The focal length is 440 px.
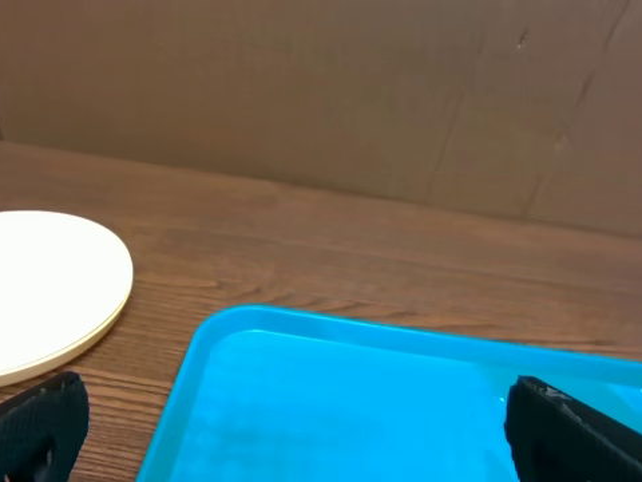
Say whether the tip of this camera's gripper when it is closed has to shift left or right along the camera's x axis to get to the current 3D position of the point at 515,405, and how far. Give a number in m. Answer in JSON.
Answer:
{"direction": "right", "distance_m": 0.048}

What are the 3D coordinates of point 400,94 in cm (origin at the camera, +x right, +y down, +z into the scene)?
(9.9, -18.4, 55.2)

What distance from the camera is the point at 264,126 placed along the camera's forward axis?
584 millimetres

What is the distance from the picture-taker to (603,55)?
521 mm

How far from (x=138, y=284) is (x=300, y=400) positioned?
0.182 metres

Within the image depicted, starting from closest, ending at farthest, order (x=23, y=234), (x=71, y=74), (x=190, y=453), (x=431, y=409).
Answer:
(x=190, y=453) < (x=431, y=409) < (x=23, y=234) < (x=71, y=74)

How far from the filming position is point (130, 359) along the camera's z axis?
0.989 feet

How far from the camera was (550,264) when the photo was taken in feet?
1.735

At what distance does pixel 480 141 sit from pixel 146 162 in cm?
47.0

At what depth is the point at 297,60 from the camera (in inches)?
21.09

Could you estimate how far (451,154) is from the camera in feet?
1.945

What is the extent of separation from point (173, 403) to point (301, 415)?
0.270 feet

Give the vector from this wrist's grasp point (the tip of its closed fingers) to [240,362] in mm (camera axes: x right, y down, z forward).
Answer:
(-53, 54, 217)

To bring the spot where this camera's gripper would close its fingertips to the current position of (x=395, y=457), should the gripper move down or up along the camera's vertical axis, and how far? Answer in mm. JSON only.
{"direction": "down", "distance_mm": 99}

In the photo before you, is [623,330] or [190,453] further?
[623,330]

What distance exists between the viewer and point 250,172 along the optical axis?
24.47 inches

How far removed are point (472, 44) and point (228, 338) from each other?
435 millimetres

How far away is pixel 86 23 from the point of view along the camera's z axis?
1.732ft

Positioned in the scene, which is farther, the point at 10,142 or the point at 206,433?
the point at 10,142

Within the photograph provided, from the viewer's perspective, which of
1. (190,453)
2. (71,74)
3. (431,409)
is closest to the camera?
(190,453)

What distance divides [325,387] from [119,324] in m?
0.165

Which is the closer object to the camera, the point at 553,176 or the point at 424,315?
the point at 424,315

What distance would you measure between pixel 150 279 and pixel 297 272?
0.138m

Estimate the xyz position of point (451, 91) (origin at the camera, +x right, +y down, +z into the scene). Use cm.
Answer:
(16.1, -18.5, 54.8)

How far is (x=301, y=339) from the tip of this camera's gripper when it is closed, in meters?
0.251

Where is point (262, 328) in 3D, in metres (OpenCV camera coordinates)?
(-0.046, 0.069, 0.343)

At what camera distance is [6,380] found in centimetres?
26.0
